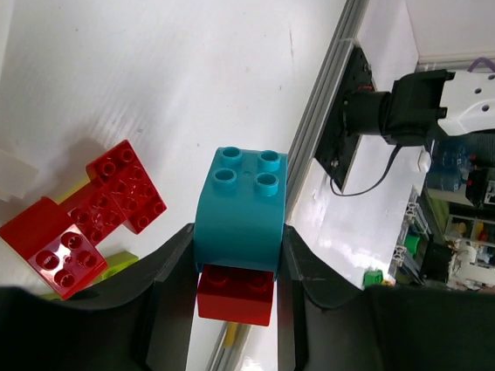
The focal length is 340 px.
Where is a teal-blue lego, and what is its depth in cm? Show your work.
Position in the image: (241, 207)
Edges: (197, 207), (284, 214)
Size in the image = sqrt((284 - 197)^2 + (214 - 207)^2) = 87 px
True size ≈ 3.1 cm
Distance = focal length * true size / size in the image = 340 * 3.1 / 87 = 12.1 cm
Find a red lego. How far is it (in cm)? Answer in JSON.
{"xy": [43, 235], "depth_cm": 18.8}
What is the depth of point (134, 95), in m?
0.263
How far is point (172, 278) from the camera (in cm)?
9.5
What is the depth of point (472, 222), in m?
5.489
